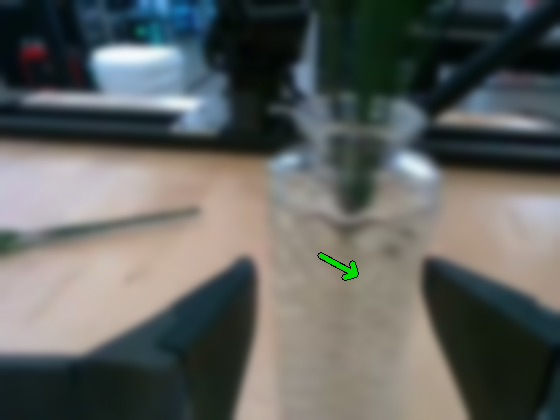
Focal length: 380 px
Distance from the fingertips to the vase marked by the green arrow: 0.2in.
